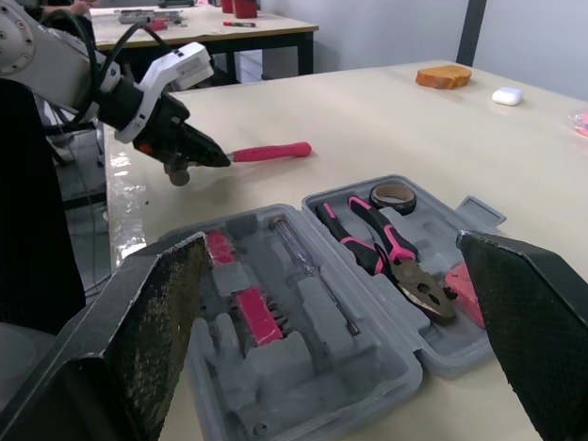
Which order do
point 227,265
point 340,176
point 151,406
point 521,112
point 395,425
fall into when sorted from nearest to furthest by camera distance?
point 151,406, point 395,425, point 227,265, point 340,176, point 521,112

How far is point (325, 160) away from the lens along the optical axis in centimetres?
44.7

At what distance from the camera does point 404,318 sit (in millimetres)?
233

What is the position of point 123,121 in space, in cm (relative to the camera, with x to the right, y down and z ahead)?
(-16.0, -9.4, 34.8)

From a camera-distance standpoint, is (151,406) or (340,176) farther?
(340,176)

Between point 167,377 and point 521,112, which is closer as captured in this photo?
point 167,377

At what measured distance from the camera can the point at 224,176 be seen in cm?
42.2

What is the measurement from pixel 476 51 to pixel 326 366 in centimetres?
93.3

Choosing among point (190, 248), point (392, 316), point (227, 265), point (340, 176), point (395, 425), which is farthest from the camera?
point (340, 176)

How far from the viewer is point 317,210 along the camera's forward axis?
33.4 cm

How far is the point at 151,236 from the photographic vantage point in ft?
1.106

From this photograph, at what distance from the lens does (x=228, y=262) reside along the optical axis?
27.8 centimetres

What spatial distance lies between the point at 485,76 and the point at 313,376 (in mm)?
778

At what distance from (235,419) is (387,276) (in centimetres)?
13.9

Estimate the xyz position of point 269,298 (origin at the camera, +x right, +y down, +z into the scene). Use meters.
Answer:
(-0.017, 0.053, 0.253)

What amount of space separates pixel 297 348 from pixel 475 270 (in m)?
0.148

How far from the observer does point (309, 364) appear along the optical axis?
0.213m

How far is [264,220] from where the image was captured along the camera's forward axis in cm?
32.6

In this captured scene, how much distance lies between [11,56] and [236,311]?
261 mm

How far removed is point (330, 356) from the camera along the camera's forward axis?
218mm

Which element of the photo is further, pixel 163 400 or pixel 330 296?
pixel 330 296

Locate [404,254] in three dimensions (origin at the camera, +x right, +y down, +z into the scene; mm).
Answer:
(83, 25, 273)

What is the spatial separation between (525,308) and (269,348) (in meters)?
0.170
